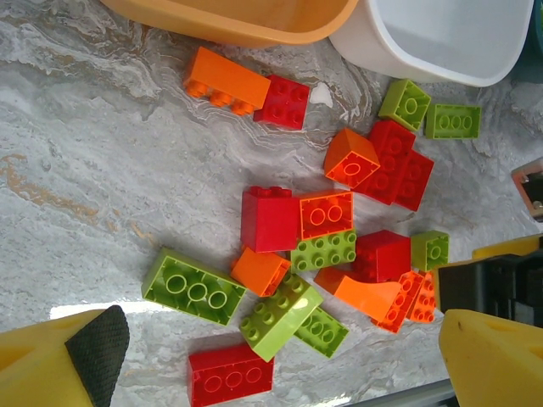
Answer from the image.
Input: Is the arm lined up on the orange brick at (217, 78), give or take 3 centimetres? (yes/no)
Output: no
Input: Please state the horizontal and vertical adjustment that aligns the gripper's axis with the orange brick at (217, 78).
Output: The sideways and vertical offset from the gripper's axis to the orange brick at (217, 78) is 3.7 centimetres to the left and 5.4 centimetres up.
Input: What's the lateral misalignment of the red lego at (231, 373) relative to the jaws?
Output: Close to 3.6 centimetres to the left.
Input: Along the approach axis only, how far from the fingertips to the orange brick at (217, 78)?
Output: 14.1 centimetres more.
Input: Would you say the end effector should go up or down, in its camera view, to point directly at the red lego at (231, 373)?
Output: It has to go down to point at the red lego at (231, 373).
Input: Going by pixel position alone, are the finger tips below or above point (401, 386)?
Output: The finger tips appear above point (401, 386) in the camera image.
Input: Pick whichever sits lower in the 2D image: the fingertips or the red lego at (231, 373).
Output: In the 2D image, the red lego at (231, 373) appears lower than the fingertips.
